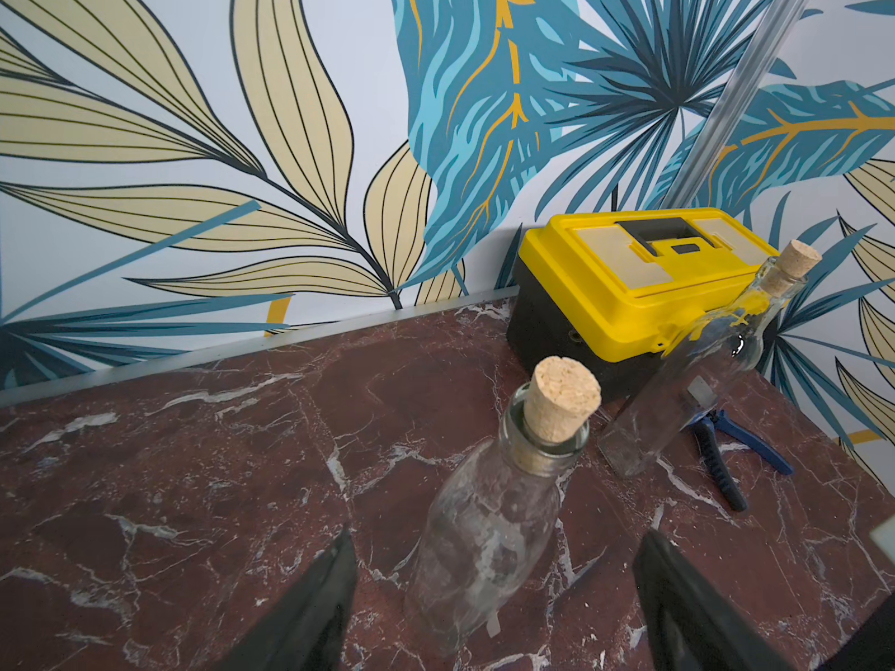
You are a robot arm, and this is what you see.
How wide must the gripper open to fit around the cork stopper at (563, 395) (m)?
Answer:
0.021 metres.
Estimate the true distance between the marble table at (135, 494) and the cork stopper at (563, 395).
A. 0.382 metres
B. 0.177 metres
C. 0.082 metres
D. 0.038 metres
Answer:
A
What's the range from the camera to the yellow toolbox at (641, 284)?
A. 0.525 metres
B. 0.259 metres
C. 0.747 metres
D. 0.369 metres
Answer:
D
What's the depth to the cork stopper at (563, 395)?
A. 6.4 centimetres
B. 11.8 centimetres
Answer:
B
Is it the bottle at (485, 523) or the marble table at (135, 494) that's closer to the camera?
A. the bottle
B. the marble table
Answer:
A
